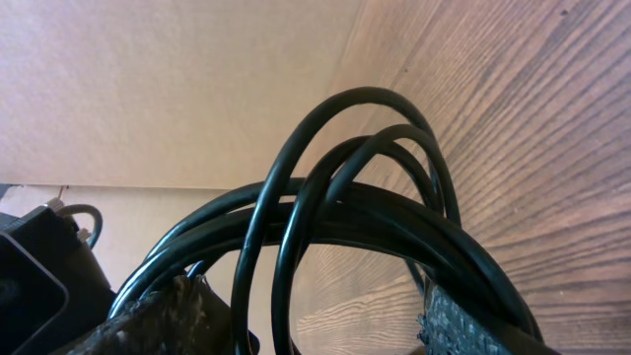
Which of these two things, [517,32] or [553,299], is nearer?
[553,299]

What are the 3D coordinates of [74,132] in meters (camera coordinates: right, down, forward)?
(-0.471, -0.085, 0.627)

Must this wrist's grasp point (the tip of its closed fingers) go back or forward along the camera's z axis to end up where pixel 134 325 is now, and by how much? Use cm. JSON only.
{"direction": "back", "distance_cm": 3.0}

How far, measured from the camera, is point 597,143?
174 millimetres

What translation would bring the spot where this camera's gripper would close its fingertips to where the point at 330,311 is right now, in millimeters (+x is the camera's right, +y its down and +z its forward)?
(35, 223, 514)

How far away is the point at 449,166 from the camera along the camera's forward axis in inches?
11.37

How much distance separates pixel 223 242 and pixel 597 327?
0.692 ft

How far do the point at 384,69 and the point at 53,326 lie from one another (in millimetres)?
389

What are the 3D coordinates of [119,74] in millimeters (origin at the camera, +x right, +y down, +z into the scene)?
(-316, -166, 521)

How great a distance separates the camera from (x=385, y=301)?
40.3cm

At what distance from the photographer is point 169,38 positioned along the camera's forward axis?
1.566 feet

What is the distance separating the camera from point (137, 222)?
0.857 m

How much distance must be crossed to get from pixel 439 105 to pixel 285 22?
11.38 inches

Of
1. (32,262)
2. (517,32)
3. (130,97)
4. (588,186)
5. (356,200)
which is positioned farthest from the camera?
(130,97)

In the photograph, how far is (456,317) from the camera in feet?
0.247

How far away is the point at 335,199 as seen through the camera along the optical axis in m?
0.086

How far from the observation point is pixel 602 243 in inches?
6.78

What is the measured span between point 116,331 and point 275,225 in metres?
0.041

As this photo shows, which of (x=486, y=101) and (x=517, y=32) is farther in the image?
(x=486, y=101)

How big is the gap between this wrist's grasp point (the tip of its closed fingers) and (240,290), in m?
0.021

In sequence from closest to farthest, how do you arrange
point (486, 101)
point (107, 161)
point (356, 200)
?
point (356, 200)
point (486, 101)
point (107, 161)

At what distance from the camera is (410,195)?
0.348 m

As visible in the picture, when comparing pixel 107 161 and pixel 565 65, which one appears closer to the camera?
pixel 565 65

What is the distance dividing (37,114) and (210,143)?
1.008 feet

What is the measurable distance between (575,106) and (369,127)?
271mm

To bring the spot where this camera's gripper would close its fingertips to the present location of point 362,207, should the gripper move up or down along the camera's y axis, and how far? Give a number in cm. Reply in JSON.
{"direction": "up", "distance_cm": 2.6}

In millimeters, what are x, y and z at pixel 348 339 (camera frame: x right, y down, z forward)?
(59, 268, 521)
